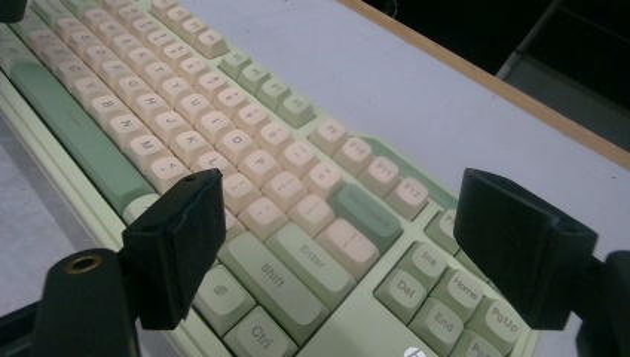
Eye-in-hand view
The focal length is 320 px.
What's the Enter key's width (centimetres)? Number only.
1.5
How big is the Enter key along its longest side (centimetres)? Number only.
3.9
